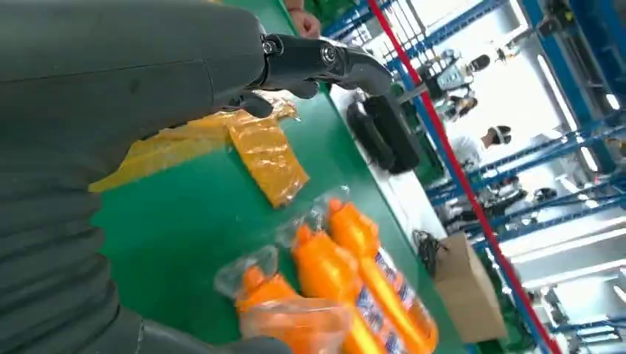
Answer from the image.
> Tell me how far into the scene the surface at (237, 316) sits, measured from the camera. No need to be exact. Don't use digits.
Twelve inches
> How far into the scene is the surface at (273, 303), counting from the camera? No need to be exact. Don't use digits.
Eleven inches
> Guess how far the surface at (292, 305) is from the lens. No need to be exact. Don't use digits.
Eleven inches
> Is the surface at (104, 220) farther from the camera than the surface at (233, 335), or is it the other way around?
The surface at (233, 335)
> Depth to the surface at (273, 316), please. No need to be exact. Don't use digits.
Eleven inches
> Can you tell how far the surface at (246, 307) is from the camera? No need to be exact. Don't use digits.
Eleven inches
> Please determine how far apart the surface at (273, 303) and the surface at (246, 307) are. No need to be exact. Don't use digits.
One inch
